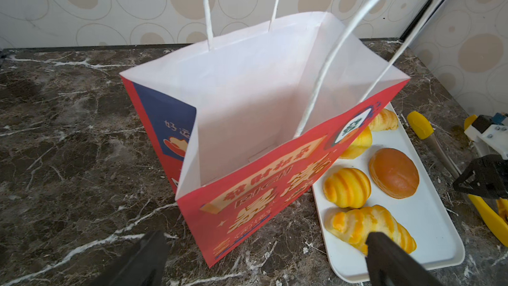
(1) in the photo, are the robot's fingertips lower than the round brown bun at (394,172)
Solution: Yes.
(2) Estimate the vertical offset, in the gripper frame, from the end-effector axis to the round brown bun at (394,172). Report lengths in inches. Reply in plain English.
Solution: For the arm to point straight at the round brown bun at (394,172), its up/down shift in the end effector's frame is 7in down.
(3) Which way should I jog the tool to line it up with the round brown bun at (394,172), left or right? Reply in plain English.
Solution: Relative to my fingers, the round brown bun at (394,172) is on my right.
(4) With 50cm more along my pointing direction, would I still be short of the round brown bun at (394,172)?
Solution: No
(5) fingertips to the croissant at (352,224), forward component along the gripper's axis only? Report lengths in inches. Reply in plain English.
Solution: The approach depth from the fingertips to the croissant at (352,224) is about 7in.
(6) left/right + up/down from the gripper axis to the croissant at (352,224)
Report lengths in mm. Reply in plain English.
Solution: Aligning the claw with the croissant at (352,224) in the gripper's own frame takes 143mm right and 209mm down.
